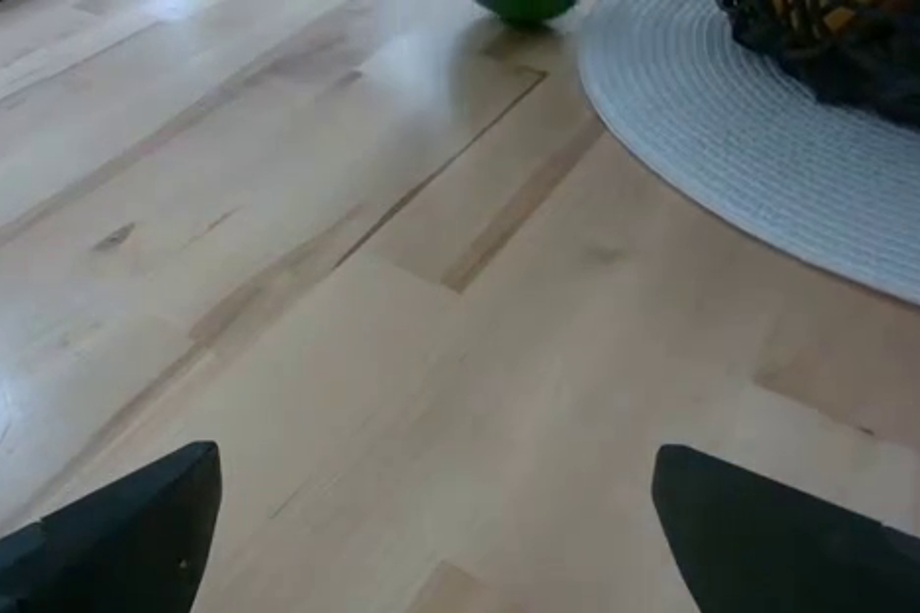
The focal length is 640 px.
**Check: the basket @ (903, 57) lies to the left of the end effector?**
no

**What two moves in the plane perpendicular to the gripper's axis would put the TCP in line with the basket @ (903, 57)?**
Right by 18 cm, up by 8 cm.

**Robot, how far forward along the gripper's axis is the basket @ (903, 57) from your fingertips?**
About 16 cm.

